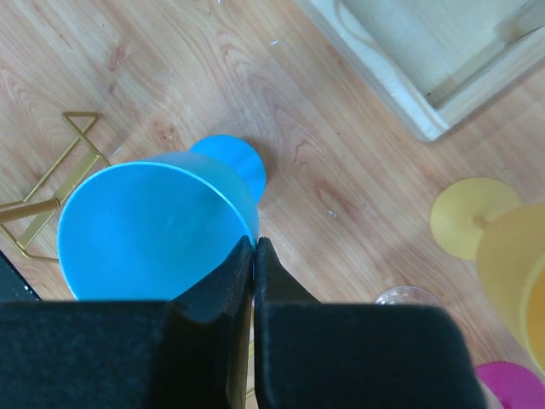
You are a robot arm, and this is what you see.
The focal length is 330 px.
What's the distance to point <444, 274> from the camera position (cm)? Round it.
Its depth is about 30 cm.

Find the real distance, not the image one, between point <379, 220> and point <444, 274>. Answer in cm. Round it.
Somewhere around 8 cm.

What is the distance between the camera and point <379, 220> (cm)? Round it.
Around 31 cm.

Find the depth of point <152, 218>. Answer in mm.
Maybe 186 mm.

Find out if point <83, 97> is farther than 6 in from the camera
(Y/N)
Y

